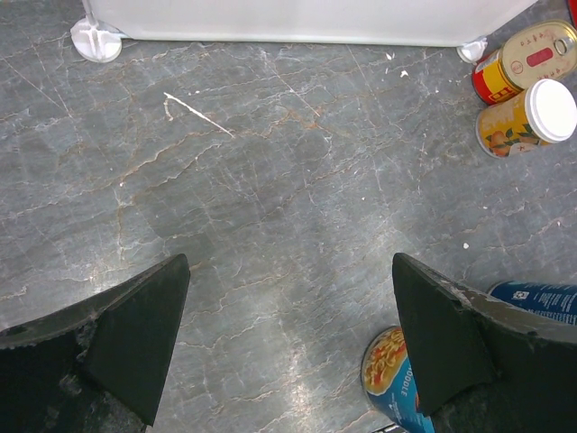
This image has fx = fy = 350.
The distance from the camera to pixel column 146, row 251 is 28 cm.
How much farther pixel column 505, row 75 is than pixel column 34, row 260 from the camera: 13 cm.
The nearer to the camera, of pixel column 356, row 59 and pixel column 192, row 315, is pixel column 192, row 315.
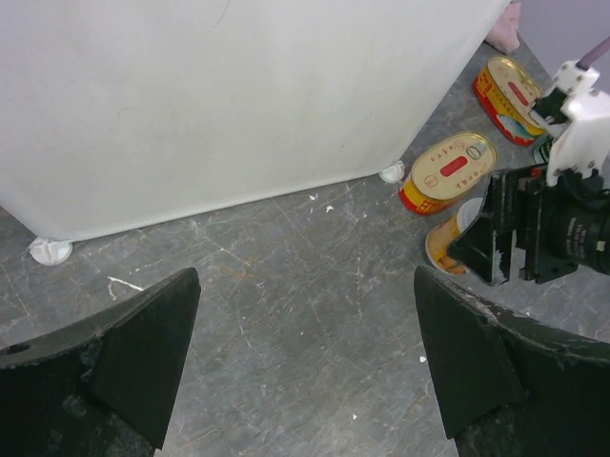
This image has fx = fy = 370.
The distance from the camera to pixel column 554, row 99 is 27 cm.
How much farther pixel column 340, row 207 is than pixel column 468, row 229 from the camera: 12 cm.
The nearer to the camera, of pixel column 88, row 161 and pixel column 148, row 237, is pixel column 88, row 161.
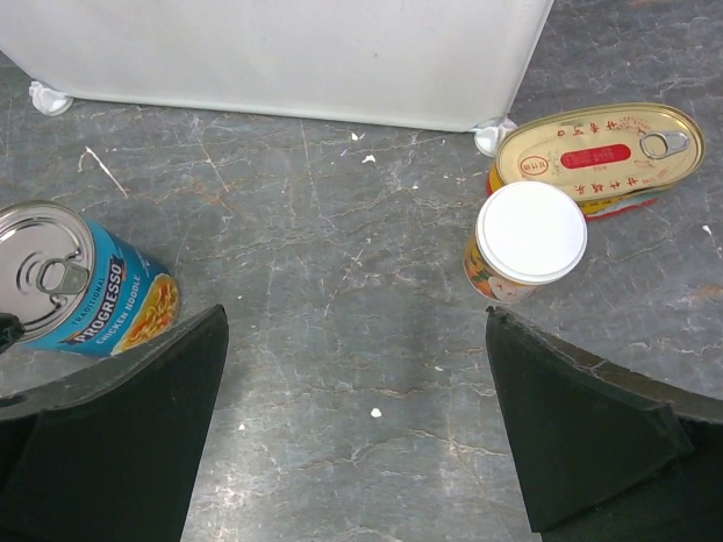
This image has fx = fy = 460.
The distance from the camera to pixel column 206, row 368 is 13 cm.
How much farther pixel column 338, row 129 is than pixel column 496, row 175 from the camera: 6 cm.
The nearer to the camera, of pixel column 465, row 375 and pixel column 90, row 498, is pixel column 90, row 498.
